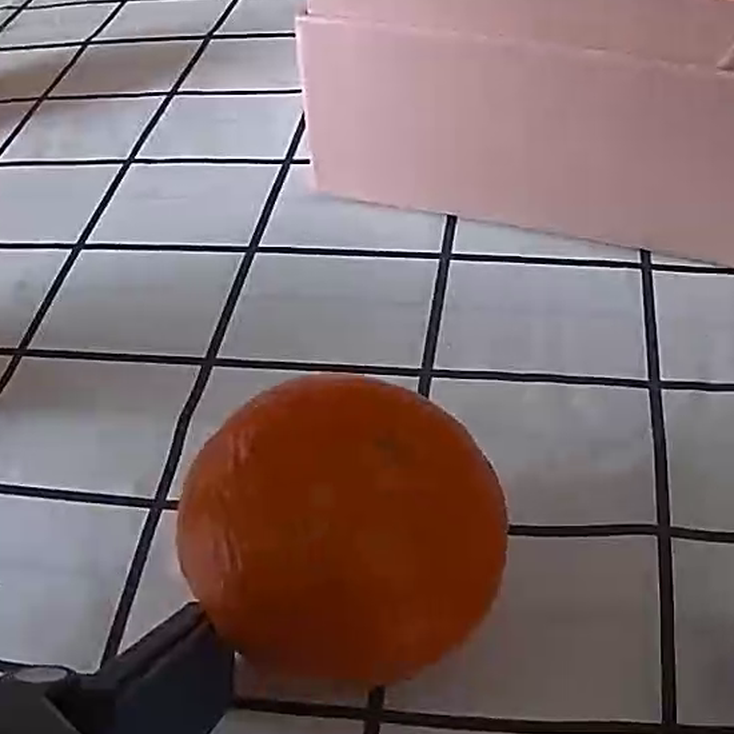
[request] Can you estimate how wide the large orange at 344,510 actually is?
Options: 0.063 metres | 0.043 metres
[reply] 0.043 metres
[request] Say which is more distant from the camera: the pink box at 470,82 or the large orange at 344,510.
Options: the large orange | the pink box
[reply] the pink box
